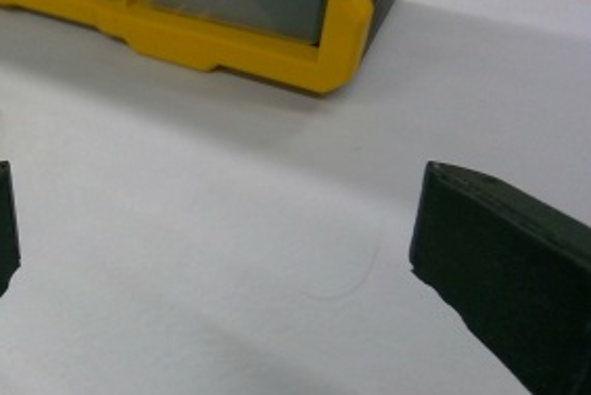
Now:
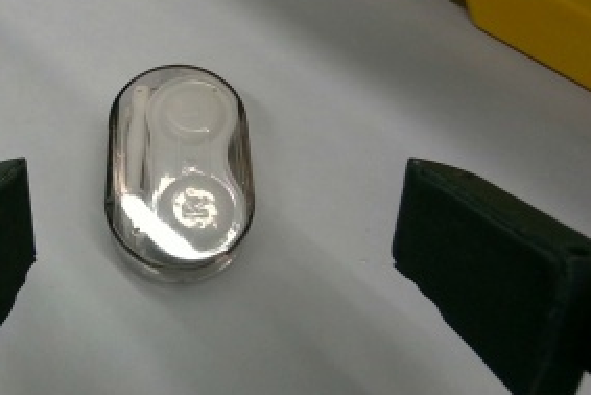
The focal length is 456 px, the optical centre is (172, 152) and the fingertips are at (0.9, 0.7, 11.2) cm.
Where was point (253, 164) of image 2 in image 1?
out of view
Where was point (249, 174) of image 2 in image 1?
out of view
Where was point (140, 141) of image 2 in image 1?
out of view
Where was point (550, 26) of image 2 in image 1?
[164, 40]
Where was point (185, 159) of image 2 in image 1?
out of view
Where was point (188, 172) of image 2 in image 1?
out of view
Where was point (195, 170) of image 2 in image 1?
out of view
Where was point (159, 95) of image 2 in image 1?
out of view
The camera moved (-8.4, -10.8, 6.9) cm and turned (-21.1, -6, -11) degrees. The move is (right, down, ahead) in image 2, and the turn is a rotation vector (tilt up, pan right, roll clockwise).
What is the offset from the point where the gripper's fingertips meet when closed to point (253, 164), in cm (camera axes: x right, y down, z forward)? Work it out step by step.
Match in image 1: out of view, so can't triangulate
Depth ~ 14.2 cm
Right of the camera = (x - centre x) * depth / focal length = (253 - 172) * 14.2 / 456 = 2.5 cm
Down from the camera = (y - centre y) * depth / focal length = (164 - 152) * 14.2 / 456 = 0.4 cm
From the fingertips = (right, down, depth) - fingertips = (2.5, 0.4, 14.2) - (0.9, 0.7, 11.2) = (1.6, -0.3, 3.0) cm
Between the fingers? no
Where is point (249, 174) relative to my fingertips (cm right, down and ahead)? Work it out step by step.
Match in image 1: out of view, so can't triangulate
Depth ~ 12.8 cm
Right of the camera = (x - centre x) * depth / focal length = (249 - 172) * 12.8 / 456 = 2.2 cm
Down from the camera = (y - centre y) * depth / focal length = (174 - 152) * 12.8 / 456 = 0.6 cm
From the fingertips = (right, down, depth) - fingertips = (2.2, 0.6, 12.8) - (0.9, 0.7, 11.2) = (1.3, -0.1, 1.6) cm
Between the fingers? maybe
